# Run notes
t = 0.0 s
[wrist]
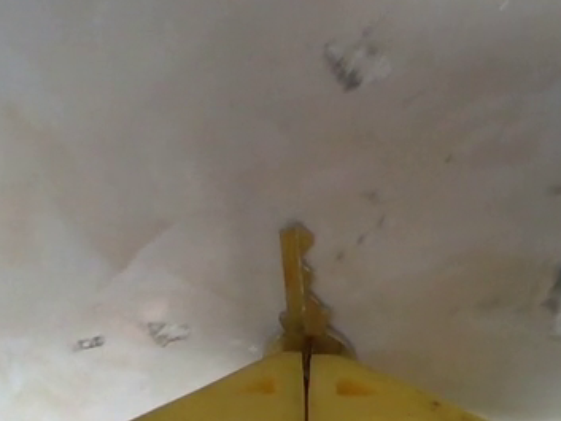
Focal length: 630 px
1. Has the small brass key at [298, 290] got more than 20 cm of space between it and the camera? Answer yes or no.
No.
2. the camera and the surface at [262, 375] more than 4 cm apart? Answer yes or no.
Yes.
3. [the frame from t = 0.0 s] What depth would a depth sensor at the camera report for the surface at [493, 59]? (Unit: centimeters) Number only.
6.7
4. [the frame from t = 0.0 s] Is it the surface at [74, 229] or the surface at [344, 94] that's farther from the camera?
surface at [74, 229]
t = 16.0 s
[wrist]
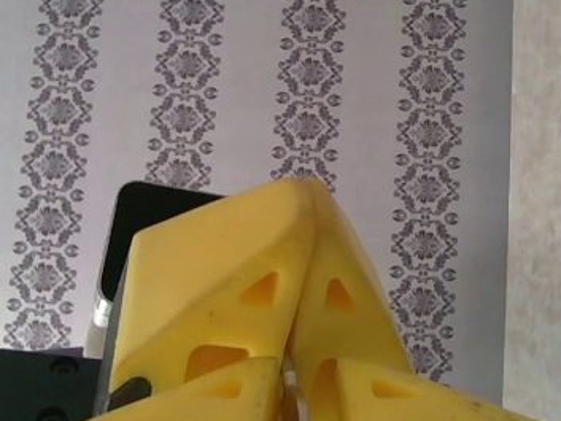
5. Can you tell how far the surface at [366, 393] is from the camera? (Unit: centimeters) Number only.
7.9
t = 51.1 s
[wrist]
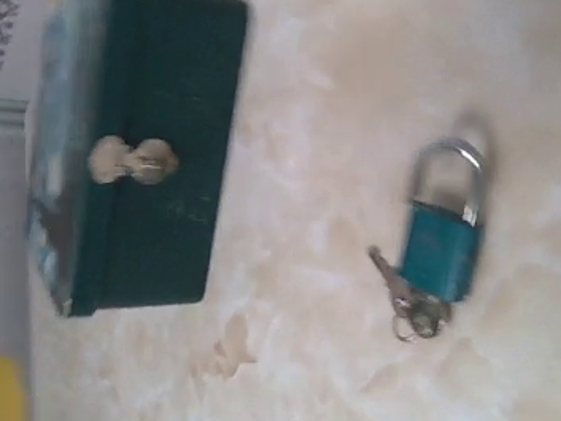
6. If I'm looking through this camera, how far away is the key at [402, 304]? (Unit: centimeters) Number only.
21.7
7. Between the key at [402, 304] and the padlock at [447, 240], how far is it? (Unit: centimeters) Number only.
3.8
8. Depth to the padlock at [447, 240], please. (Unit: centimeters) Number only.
18.9
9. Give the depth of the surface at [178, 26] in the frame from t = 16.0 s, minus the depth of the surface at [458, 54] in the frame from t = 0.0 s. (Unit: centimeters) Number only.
60.9
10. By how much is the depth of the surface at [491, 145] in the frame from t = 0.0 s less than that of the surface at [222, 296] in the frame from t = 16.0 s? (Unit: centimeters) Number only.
2.1
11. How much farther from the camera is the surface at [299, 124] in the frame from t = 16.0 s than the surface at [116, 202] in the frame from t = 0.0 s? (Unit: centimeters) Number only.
58.0
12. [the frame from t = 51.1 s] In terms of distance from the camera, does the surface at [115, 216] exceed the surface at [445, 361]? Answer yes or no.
Yes.
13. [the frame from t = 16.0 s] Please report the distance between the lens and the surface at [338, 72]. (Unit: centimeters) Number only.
67.1
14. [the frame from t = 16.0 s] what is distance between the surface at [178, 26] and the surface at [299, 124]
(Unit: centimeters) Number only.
17.2
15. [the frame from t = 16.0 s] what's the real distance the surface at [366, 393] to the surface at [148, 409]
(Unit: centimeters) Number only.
2.6
